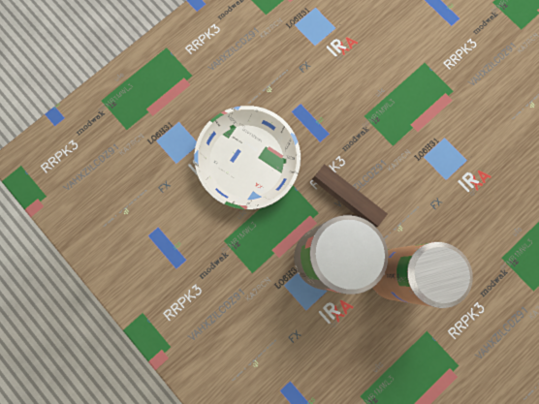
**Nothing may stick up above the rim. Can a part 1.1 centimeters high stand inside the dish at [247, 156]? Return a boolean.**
true

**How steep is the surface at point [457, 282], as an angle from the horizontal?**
0 deg

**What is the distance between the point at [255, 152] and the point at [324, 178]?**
8.0 centimeters

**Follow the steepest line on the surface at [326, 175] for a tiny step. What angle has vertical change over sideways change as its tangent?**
1 deg

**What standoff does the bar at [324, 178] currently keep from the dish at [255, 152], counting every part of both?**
1.9 centimeters

